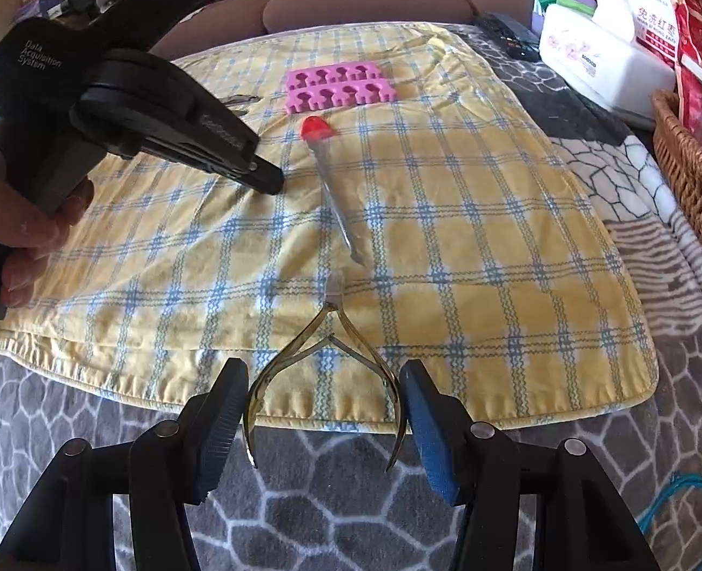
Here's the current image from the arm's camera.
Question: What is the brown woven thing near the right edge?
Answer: A wicker basket

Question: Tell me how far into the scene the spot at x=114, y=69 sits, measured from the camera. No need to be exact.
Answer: 3 in

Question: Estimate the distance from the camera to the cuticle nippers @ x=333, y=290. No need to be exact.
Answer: 6 in

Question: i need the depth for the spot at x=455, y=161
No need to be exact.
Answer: 8 in

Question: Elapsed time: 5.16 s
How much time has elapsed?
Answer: The elapsed time is 5.16 seconds.

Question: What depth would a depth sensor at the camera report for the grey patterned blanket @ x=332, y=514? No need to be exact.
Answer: 4 in

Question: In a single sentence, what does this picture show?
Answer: It shows a gripper's view of a checked cloth holding a metal hand tool, a slim red-ended implement and a pink item with cutouts, while someone's hand holds a black device at the left.

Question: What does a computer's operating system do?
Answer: It manages the computer's hardware and lets other programs run on it.

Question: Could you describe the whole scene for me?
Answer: A yellow and blue checked cloth lies over a grey patterned blanket, with a few small items on it. Black gripper jaws are in the foreground near a metal hand tool, and a hand holds another black device at the left. A white container and a woven basket sit at the upper right.

